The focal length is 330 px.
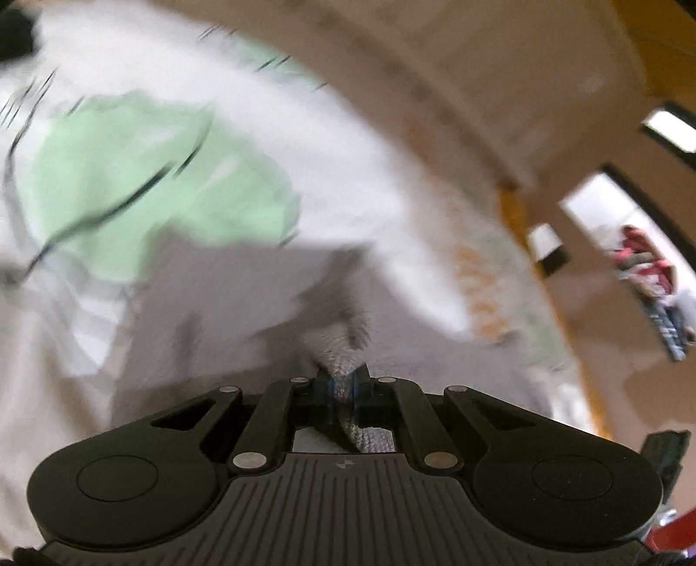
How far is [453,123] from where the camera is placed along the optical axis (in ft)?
2.91

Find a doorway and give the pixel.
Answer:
(631,261)

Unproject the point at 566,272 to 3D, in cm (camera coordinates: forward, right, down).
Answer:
(84.4, 69.6, -6.0)

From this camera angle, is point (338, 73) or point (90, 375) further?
point (338, 73)

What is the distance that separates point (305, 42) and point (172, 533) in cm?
90.5

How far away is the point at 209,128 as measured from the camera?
0.26 metres

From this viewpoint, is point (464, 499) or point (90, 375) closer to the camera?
point (464, 499)

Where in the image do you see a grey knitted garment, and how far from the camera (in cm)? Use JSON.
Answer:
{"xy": [244, 305], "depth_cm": 15.6}

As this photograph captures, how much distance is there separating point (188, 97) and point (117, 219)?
208 mm

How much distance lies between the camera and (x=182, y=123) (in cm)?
23.9

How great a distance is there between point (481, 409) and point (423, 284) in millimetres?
258

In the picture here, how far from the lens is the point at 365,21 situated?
65.6 centimetres

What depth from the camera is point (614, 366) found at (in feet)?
2.01

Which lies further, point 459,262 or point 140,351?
point 459,262

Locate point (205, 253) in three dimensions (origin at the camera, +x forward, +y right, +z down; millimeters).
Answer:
(162, -75, -21)

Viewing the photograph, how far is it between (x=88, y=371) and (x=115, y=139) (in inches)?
6.51

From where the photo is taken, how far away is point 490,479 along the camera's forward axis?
0.05 metres

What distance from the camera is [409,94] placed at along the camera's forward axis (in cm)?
82.6

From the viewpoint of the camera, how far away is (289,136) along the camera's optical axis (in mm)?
341
